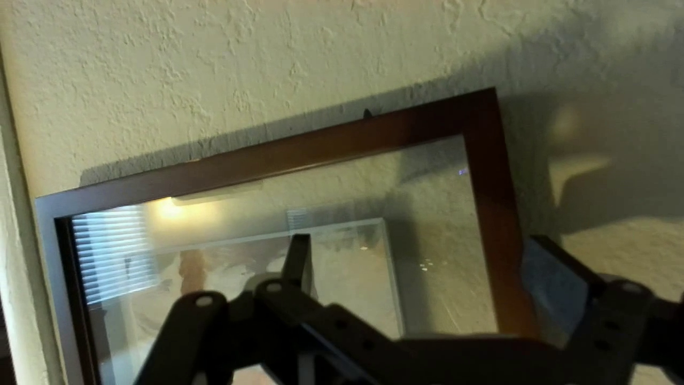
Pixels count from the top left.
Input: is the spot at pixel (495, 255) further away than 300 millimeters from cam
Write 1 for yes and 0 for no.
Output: 0
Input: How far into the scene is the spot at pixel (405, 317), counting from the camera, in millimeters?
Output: 200
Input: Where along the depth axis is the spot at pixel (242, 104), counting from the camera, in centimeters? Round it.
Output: 23
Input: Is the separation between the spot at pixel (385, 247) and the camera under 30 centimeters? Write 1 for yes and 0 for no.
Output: 1
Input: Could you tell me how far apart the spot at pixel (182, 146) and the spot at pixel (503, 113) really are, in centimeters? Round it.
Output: 19
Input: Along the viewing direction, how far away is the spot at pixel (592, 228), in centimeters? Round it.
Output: 17
